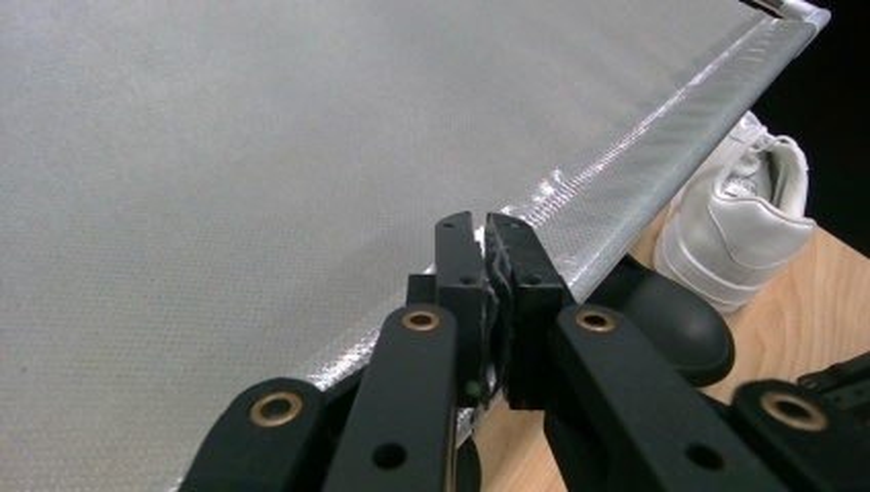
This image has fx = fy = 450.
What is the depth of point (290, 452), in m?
0.051
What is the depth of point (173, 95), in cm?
17.2
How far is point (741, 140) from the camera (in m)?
0.355
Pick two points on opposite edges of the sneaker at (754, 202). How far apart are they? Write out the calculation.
True span ~ 14.5 cm
Edge pixels: (684, 284), (799, 151)
Span in the image = sqrt((799 - 684)**2 + (284 - 151)**2) = 176 px
